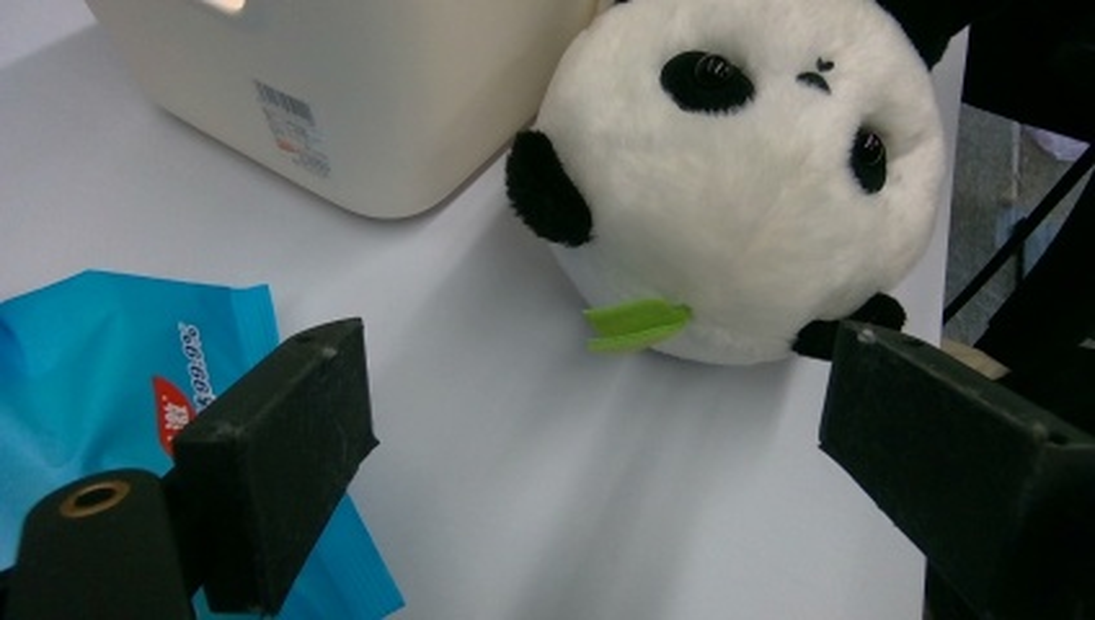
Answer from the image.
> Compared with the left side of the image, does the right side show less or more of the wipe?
less
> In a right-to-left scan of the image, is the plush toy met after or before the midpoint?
before
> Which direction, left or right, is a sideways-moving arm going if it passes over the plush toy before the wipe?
left
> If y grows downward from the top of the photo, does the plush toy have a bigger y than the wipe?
no
